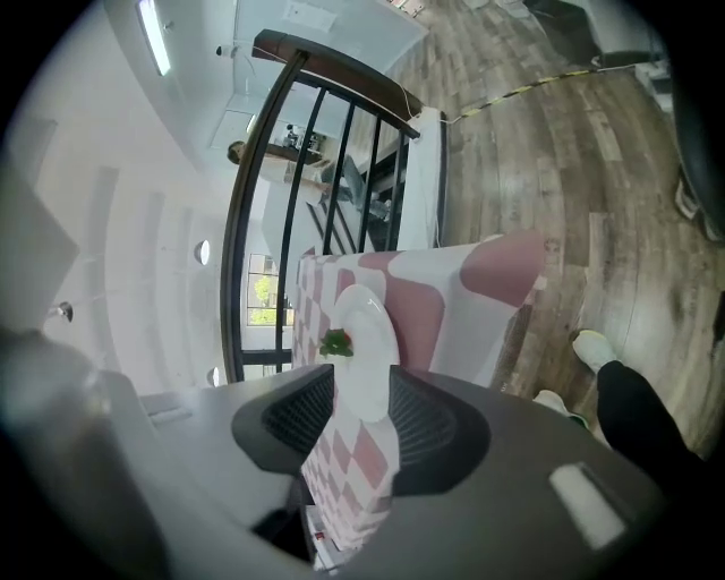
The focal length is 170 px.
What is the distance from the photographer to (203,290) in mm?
4128

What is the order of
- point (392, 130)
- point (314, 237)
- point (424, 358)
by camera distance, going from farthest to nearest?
point (314, 237) > point (392, 130) > point (424, 358)

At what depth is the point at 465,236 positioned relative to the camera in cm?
84.9

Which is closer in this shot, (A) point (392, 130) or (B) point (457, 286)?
(B) point (457, 286)

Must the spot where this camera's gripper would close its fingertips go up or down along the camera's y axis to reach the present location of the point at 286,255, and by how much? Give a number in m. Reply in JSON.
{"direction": "up", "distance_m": 0.189}

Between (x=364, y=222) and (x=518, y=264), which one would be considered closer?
(x=518, y=264)

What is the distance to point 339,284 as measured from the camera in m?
0.282

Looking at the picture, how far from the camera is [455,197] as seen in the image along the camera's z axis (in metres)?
0.886

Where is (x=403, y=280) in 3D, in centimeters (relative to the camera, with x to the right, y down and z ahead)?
(3.7, -0.5, 15.3)

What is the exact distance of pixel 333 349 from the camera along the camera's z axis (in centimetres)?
21.6

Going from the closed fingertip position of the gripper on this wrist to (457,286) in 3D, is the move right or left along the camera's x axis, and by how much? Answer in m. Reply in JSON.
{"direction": "right", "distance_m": 0.074}

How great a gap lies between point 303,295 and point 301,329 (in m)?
0.110

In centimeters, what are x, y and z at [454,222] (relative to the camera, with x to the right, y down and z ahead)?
(53.5, -37.4, 90.2)

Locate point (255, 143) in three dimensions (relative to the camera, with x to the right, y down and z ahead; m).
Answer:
(-0.458, -0.607, 0.528)

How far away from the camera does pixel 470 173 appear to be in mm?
788

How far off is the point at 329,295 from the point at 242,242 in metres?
0.540

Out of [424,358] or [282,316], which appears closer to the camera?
[424,358]

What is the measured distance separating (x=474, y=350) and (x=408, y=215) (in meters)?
1.133

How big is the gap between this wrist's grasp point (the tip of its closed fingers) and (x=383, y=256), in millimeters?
127

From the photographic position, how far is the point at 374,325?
18.8cm

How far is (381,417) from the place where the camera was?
0.535 ft

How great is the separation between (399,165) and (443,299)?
1126 mm

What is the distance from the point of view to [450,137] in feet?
2.857

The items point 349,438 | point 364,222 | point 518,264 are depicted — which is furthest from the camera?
point 364,222

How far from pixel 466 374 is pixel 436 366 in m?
0.031

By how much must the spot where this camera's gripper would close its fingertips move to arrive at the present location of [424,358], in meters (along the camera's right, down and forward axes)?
(0.056, 0.005, 0.022)

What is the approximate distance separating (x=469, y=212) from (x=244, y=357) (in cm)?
136.3
